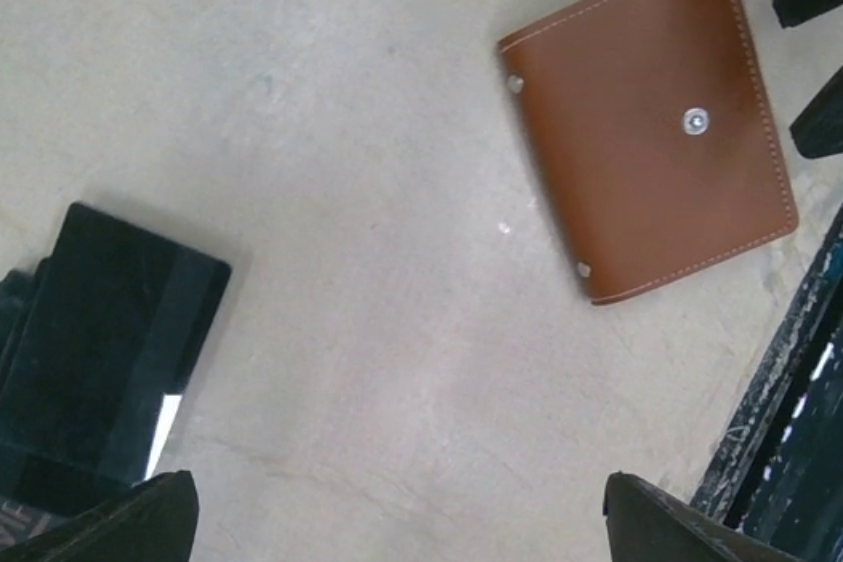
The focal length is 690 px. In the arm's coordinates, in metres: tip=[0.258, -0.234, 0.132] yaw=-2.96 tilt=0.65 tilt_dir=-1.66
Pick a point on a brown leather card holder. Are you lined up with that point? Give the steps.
Brown leather card holder: at (633, 69)
Where the gripper would land, going straight down: (347, 368)
Gap right in the image ≈ 0.097 m
Gap up in the image ≈ 0.107 m
Image right, in the arm's axes = (cos(yaw), sin(yaw)) = (cos(-2.96), sin(-2.96)) = (-0.984, -0.181)
Image up, in the arm's axes = (-sin(yaw), cos(yaw)) = (0.181, -0.984)
Move = gap right * image right + gap up * image up = 0.097 * (-0.984, -0.181) + 0.107 * (0.181, -0.984) = (-0.076, -0.123) m
New position = tip + move = (0.258, -0.234) + (-0.076, -0.123) = (0.182, -0.357) m
Length of the move = sqrt((-0.076)^2 + (-0.123)^2) = 0.145 m
Lined up (within 0.02 m)? 0.145 >= 0.02, so no
